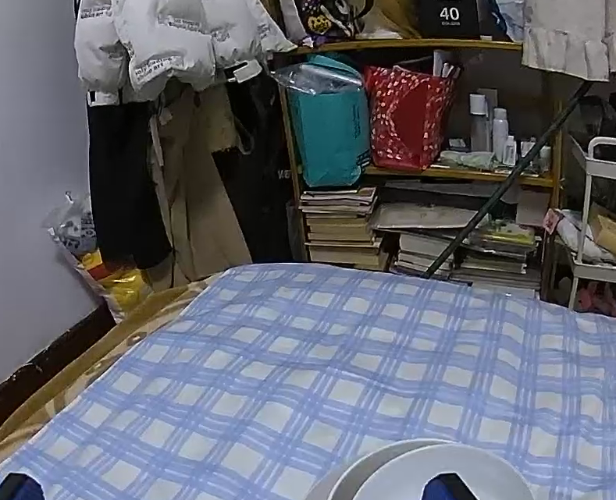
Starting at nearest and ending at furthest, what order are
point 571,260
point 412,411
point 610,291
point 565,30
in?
point 412,411
point 565,30
point 571,260
point 610,291

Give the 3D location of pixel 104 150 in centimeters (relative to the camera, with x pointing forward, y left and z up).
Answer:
(111.1, 49.3, 26.4)

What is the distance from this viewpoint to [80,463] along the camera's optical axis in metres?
0.385

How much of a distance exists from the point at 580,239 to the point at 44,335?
1.402m

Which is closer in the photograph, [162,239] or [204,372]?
[204,372]

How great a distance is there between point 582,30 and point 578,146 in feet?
0.862

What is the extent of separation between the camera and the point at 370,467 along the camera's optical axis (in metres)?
0.285

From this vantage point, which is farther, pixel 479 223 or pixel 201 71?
pixel 479 223

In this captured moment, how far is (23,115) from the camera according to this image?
111.6 centimetres

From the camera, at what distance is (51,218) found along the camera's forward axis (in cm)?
116.2

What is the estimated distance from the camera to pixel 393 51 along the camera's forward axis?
1.111 metres

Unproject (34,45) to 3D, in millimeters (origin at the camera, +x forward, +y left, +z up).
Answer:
(1120, 727, 621)

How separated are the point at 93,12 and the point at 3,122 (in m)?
0.422

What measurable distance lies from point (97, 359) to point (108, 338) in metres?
0.063

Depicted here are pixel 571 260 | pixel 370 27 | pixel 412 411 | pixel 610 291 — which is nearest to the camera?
pixel 412 411

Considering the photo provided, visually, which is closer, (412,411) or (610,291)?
(412,411)

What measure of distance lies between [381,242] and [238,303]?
2.327ft

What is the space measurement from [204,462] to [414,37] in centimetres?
107.0

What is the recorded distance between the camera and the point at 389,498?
26.4 cm

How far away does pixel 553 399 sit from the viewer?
1.379 ft

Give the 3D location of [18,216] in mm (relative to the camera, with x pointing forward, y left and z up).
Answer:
(1122, 760, 120)

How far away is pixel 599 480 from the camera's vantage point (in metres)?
0.324

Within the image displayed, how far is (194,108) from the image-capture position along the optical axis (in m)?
1.188
